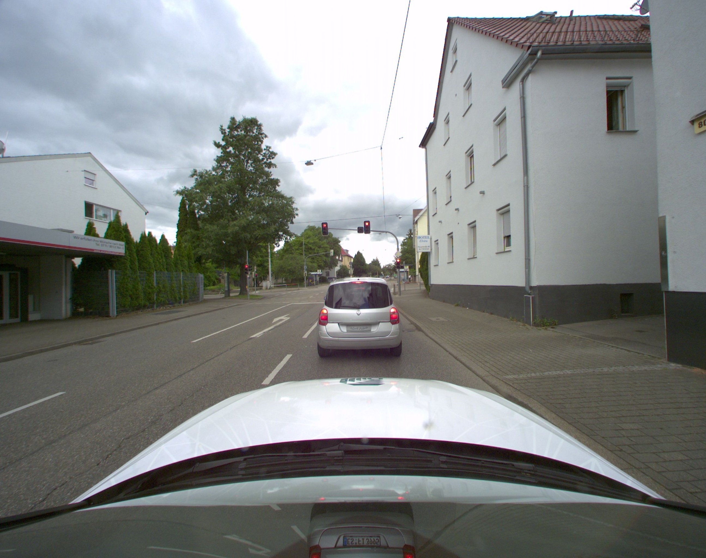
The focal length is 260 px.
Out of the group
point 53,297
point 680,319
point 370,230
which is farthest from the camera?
point 370,230

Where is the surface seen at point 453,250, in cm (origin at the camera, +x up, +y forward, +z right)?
(127, 1273, 459)

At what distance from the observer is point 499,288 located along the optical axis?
8713mm

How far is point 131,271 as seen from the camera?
13122 millimetres

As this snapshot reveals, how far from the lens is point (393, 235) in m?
21.5

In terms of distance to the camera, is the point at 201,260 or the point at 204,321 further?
the point at 201,260

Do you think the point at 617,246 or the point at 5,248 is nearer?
the point at 617,246

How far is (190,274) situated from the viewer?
18425mm

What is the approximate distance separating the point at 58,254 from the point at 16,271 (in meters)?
1.67

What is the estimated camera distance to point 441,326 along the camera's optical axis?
25.0 ft

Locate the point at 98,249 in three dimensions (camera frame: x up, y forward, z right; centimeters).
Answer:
(113, 1089, -1071)

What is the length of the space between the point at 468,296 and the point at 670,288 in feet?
23.7

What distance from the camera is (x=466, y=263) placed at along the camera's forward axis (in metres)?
11.2

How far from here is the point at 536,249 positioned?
22.9 ft

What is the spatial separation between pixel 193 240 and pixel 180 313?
13238 mm

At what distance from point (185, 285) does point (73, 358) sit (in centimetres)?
1250

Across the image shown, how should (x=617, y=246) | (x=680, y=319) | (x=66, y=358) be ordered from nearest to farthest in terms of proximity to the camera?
1. (x=680, y=319)
2. (x=66, y=358)
3. (x=617, y=246)

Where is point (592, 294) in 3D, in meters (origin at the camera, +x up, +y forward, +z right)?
(-0.45, 6.97, 6.19)

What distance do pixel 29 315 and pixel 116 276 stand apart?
3.45 m

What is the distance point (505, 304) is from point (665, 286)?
4.50 metres

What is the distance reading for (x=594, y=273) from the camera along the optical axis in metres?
6.99

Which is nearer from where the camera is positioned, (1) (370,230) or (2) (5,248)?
(2) (5,248)

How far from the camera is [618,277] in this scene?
701 centimetres
